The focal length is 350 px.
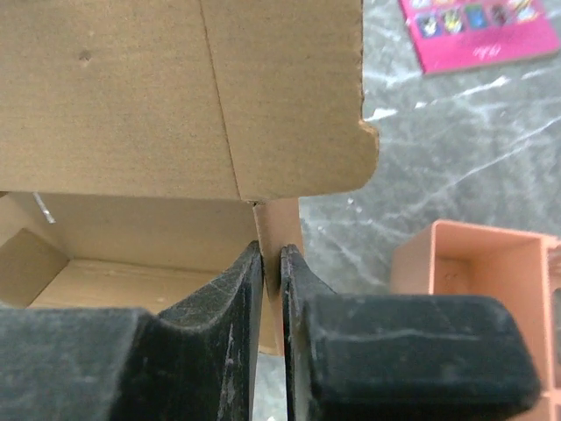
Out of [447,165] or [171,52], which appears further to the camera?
[447,165]

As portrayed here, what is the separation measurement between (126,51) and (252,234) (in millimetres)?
104

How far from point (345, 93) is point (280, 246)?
2.90 inches

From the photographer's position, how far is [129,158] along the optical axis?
10.6cm

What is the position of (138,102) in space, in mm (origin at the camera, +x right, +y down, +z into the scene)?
(-40, -29, 93)

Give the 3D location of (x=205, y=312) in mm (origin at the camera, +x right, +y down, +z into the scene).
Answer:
(-17, 22, 71)

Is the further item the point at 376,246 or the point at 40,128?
the point at 376,246

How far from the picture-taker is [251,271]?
10.8cm

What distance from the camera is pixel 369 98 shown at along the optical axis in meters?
0.325

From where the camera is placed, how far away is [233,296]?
0.084 metres

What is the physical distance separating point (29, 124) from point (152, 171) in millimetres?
41

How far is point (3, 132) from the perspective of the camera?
4.33 inches

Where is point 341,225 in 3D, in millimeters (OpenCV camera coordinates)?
(45, 15, 289)

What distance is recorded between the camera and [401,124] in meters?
0.316

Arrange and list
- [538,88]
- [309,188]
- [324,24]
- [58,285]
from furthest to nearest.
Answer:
[538,88], [58,285], [309,188], [324,24]

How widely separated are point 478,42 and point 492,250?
22.1cm

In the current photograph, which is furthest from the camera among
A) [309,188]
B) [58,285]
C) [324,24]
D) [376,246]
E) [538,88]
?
[538,88]

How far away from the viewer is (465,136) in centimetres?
31.0

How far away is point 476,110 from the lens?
1.042 feet

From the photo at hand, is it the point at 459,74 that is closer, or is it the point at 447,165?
the point at 447,165

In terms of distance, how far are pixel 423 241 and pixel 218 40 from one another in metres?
0.172

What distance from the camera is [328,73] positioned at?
0.250 ft

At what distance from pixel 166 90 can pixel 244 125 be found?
0.073 ft
